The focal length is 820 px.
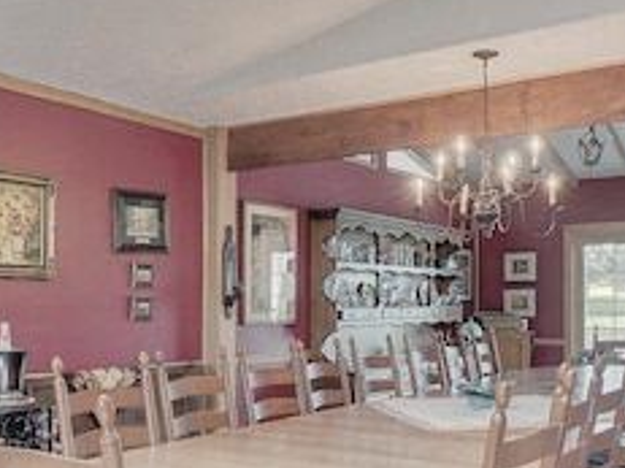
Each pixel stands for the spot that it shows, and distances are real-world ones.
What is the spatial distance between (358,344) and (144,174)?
2.53m

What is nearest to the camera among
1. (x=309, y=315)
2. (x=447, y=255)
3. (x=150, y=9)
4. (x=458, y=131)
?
(x=150, y=9)

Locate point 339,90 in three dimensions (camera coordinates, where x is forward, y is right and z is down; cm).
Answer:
(455, 15, -76)

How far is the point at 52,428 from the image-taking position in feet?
12.4

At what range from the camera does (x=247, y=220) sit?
5.81 metres

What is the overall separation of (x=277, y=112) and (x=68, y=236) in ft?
4.70

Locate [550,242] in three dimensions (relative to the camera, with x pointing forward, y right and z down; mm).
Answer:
(8739, 2539, 116)

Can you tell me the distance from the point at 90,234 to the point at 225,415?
1.83 metres

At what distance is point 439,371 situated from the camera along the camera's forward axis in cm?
506

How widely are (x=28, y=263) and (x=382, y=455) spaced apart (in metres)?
2.48

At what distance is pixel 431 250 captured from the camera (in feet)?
26.3

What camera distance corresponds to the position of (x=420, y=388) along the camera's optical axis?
4667 mm

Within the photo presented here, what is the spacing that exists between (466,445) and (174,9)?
7.69 feet

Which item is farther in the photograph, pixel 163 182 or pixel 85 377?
pixel 163 182

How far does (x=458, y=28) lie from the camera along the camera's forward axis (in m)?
3.85

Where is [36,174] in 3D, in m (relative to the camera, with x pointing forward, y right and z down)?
(4.39, -1.45, -0.30)

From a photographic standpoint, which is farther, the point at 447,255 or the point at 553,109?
the point at 447,255

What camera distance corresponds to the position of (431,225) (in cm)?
793

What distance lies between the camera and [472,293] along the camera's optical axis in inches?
349

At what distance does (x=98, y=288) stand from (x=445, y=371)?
82.9 inches

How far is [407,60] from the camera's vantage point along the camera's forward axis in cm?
405

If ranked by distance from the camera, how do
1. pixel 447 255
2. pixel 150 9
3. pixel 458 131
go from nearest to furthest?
pixel 150 9, pixel 458 131, pixel 447 255

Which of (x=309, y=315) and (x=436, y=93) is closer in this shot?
(x=436, y=93)
